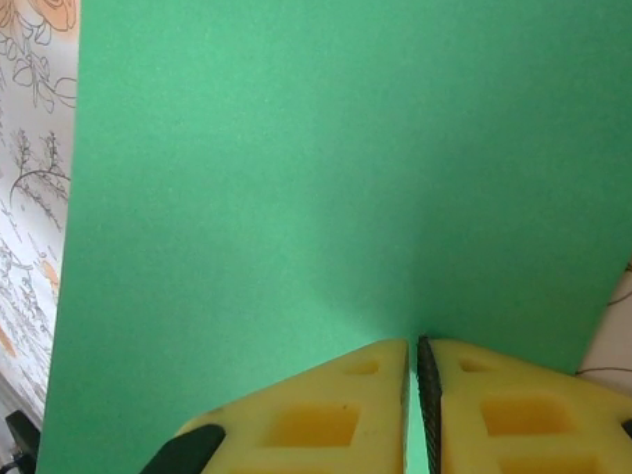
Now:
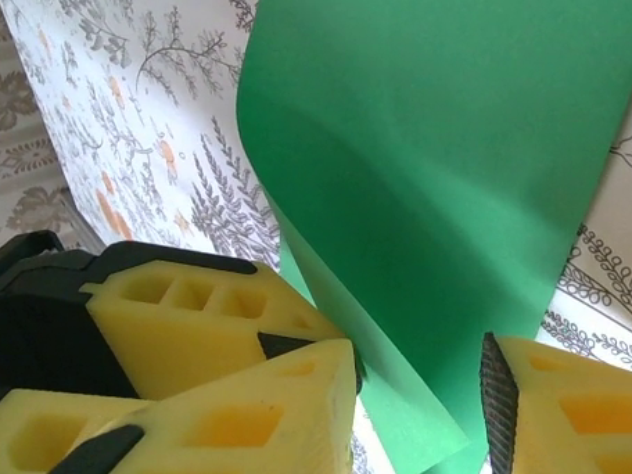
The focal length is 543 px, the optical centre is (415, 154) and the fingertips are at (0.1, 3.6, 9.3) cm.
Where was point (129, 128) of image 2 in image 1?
[4, 240]
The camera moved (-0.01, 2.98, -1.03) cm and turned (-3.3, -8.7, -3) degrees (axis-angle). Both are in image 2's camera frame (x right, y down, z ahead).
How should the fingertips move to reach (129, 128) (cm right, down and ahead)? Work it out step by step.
Match in image 1: (4, 240)
Lens distortion: small
With the camera's turn undone = (4, 240) rotated by (3.3, 8.7, 3) degrees = (120, 184)
Shift in y = 184 − 128 = 56 px
Pixels from centre = 184 − 154 = 30 px
Depth = (focal length × move down − pixels from centre × move ahead) / shift = (543 × 2.98 − 30 × (-1.03)) / 56 = (1618.14 − (-30.9)) / 56 = 1649.04 / 56 = 29.4 cm
Right of the camera ≈ -15.6 cm
Down from the camera ≈ -1.5 cm
From the fingertips = (right, down, depth) − fingertips = (-15.6, -1.5, 29.4) − (0.1, 3.6, 9.3) = (-15.7, -5.1, 20.1) cm
Would the fingertips close on that exact spot? no
